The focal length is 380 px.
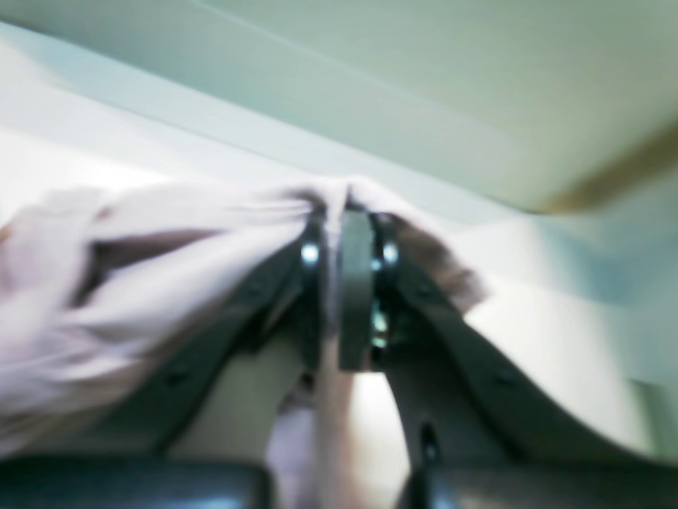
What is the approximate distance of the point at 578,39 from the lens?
0.35 m

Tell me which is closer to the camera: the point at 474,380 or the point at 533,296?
the point at 474,380

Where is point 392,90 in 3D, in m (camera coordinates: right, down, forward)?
(0.056, -0.172, 0.405)

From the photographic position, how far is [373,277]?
9.7cm

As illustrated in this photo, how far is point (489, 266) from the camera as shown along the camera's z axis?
495 millimetres

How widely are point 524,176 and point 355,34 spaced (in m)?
0.30

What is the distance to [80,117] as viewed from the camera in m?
0.37

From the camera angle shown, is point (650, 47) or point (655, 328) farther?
point (655, 328)

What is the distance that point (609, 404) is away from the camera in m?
0.48

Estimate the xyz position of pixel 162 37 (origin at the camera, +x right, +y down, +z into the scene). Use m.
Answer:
(-0.173, -0.213, 0.378)

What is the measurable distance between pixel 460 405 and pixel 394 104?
15.89 inches

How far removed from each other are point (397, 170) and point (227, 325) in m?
0.45

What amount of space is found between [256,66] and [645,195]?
563mm

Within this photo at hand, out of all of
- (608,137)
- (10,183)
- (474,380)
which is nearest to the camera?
(474,380)

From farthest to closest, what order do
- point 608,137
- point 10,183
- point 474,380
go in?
1. point 608,137
2. point 10,183
3. point 474,380

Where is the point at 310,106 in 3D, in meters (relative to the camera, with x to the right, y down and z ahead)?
(-0.032, -0.165, 0.428)

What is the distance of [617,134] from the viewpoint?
17.76 inches

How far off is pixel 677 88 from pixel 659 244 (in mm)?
227

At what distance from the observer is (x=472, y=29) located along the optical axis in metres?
0.34

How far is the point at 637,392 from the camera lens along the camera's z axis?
1.655ft

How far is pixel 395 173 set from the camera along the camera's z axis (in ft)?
1.61

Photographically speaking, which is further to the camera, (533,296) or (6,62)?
(533,296)

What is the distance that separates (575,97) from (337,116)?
25.4 cm
